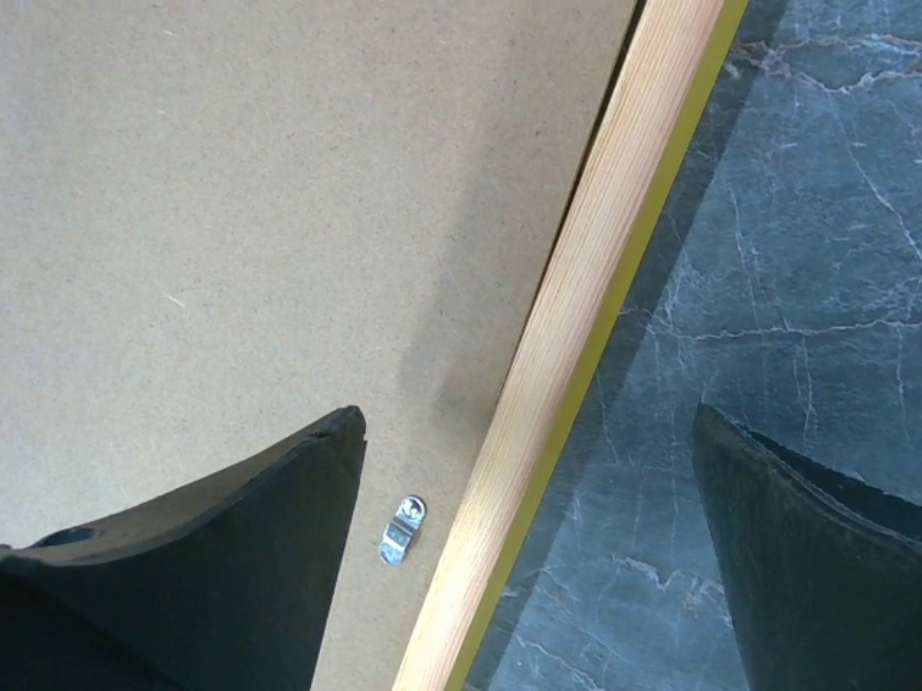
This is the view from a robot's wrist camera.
Identify whether the small metal clip at x=401, y=531 is left or right of the gripper in the image. Answer in a sentence. The lateral correction needed for the small metal clip at x=401, y=531 is to the left.
